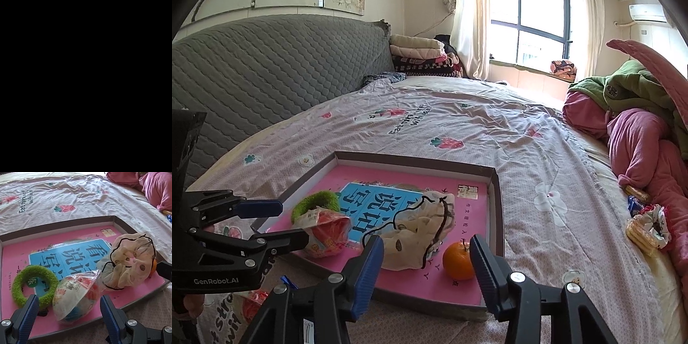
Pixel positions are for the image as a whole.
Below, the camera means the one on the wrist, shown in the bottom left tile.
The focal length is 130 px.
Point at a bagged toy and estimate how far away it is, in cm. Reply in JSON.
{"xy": [75, 298], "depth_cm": 13.6}
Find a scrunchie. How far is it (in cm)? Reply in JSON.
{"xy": [127, 262], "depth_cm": 19.0}
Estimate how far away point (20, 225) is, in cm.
33.4
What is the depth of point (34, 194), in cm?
49.4
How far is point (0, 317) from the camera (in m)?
0.155
